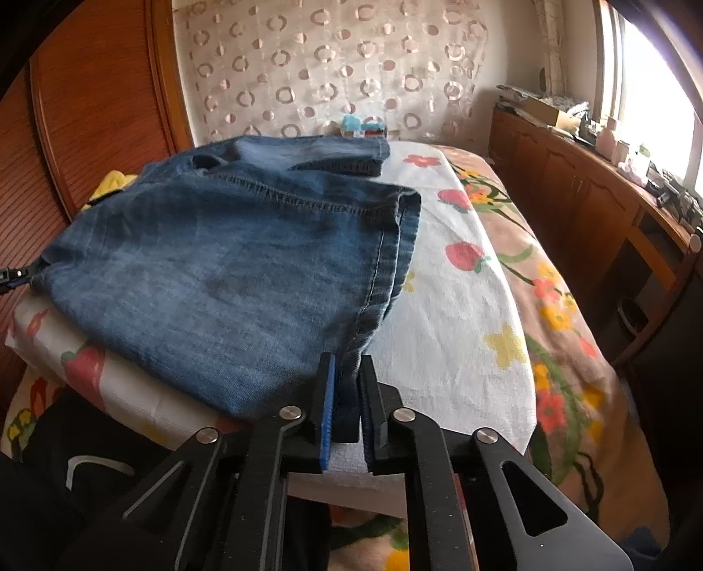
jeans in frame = Y
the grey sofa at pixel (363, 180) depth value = No grey sofa in this image
